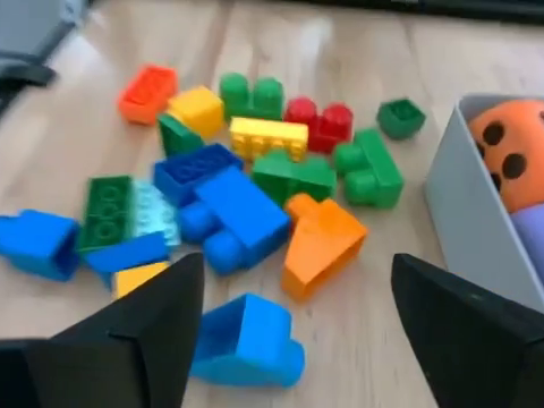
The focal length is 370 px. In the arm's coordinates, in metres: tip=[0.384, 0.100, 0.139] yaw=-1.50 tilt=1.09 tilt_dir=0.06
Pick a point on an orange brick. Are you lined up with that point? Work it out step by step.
Orange brick: pixel (330, 232)
Spot straight below the gripper: (284, 369)
Error right in the image ≈ 0.033 m
Error up in the image ≈ 0.090 m
Image right, in the arm's axes = (cos(yaw), sin(yaw)) = (cos(-1.50), sin(-1.50)) = (0.071, -0.997)
Image up, in the arm's axes = (-sin(yaw), cos(yaw)) = (0.997, 0.071)
Move = error right × image right + error up × image up = 0.033 × (0.071, -0.997) + 0.090 × (0.997, 0.071) = (0.092, -0.027) m
New position = tip + move = (0.384, 0.100) + (0.092, -0.027) = (0.476, 0.073) m
Distance to move = √(0.092² + (-0.027)²) = 0.096 m
Lined up (within 0.02 m)? 0.096 ≥ 0.02, so no
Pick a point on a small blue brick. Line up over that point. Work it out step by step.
Small blue brick: pixel (249, 356)
Spot straight below the gripper: (284, 369)
Error right in the image ≈ -0.016 m
Error up in the image ≈ -0.001 m
Image right, in the arm's axes = (cos(yaw), sin(yaw)) = (cos(-1.50), sin(-1.50)) = (0.071, -0.997)
Image up, in the arm's axes = (-sin(yaw), cos(yaw)) = (0.997, 0.071)
Move = error right × image right + error up × image up = -0.016 × (0.071, -0.997) + (-0.001) × (0.997, 0.071) = (-0.002, 0.016) m
New position = tip + move = (0.384, 0.100) + (-0.002, 0.016) = (0.382, 0.116) m
Distance to move = √((-0.002)² + 0.016²) = 0.016 m
Lined up before moving (within 0.02 m)? 0.016 < 0.02, so yes
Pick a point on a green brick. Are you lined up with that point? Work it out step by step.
Green brick: pixel (366, 166)
Spot straight below the gripper: (284, 369)
Error right in the image ≈ 0.072 m
Error up in the image ≈ 0.161 m
Image right, in the arm's axes = (cos(yaw), sin(yaw)) = (cos(-1.50), sin(-1.50)) = (0.071, -0.997)
Image up, in the arm's axes = (-sin(yaw), cos(yaw)) = (0.997, 0.071)
Move = error right × image right + error up × image up = 0.072 × (0.071, -0.997) + 0.161 × (0.997, 0.071) = (0.166, -0.060) m
New position = tip + move = (0.384, 0.100) + (0.166, -0.060) = (0.550, 0.040) m
Distance to move = √(0.166² + (-0.060)²) = 0.177 m
Lined up (within 0.02 m)? 0.177 ≥ 0.02, so no
